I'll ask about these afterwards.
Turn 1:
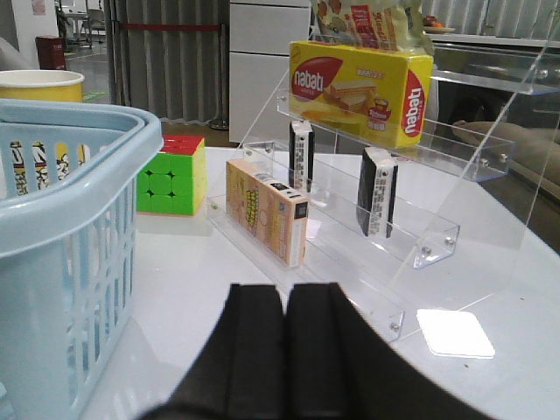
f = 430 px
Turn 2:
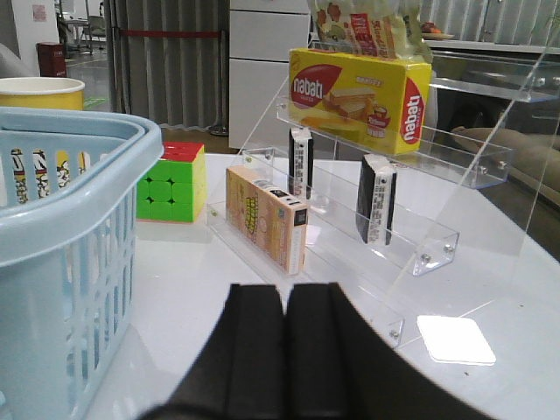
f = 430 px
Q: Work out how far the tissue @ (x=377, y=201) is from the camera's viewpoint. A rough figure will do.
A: approximately 40 cm
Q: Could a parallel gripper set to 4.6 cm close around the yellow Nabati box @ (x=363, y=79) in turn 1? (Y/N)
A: N
